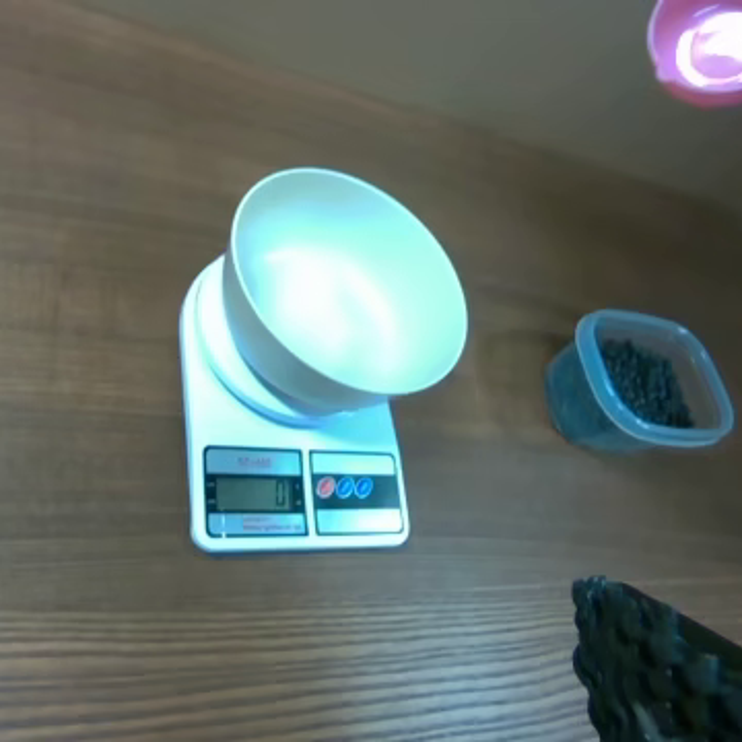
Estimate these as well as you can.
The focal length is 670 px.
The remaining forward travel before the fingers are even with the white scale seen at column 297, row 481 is 28.3 cm.
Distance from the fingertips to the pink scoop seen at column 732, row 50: 37.8 cm.
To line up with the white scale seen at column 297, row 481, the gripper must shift right.
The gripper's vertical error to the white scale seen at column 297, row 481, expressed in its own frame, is 17.8 cm down.
